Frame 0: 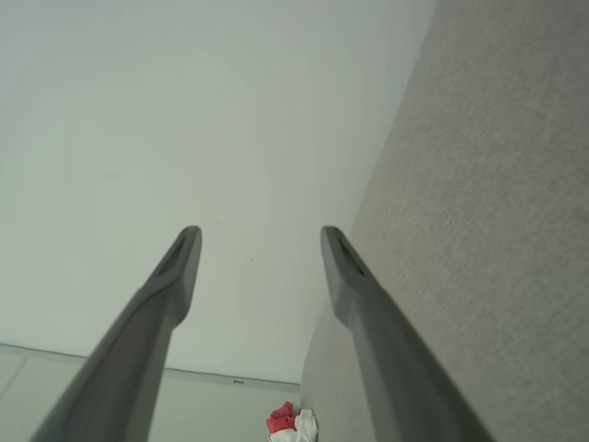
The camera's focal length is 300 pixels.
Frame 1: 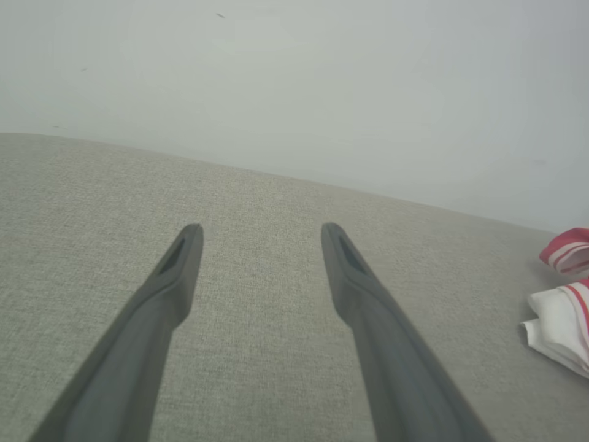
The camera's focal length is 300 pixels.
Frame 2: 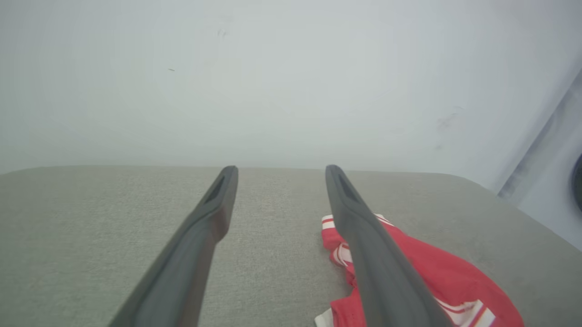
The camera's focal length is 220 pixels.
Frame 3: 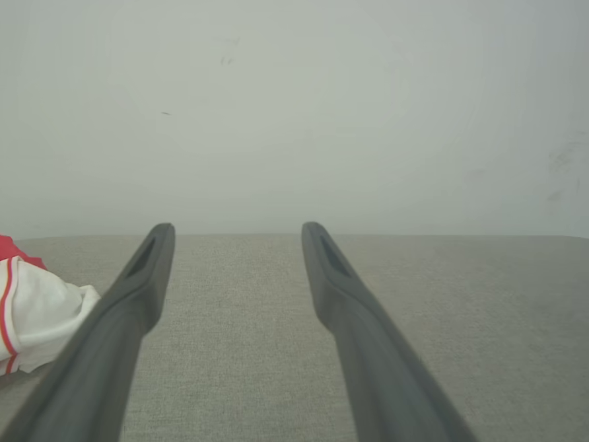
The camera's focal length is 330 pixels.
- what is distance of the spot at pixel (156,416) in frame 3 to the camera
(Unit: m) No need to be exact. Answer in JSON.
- {"value_m": 0.22}
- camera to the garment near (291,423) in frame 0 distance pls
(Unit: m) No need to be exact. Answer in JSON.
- {"value_m": 0.56}
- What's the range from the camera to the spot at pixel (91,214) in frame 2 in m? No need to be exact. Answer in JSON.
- {"value_m": 0.29}
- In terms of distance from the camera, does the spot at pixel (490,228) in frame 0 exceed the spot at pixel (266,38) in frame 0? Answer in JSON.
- {"value": false}
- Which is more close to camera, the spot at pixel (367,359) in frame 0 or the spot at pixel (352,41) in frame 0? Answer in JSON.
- {"value": "spot at pixel (367,359) in frame 0"}
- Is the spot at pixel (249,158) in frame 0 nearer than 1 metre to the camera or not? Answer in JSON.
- {"value": true}
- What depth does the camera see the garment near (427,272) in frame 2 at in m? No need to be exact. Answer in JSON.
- {"value_m": 0.22}
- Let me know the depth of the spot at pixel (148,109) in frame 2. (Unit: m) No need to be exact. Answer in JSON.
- {"value_m": 0.52}
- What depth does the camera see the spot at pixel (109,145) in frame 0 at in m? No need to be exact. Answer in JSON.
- {"value_m": 0.58}
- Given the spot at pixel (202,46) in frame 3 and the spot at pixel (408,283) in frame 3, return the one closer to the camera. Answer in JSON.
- {"value": "spot at pixel (408,283) in frame 3"}
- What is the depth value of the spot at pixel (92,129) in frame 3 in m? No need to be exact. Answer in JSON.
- {"value_m": 0.52}
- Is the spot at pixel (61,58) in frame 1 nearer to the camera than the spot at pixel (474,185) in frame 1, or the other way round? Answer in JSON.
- {"value": "spot at pixel (61,58) in frame 1"}
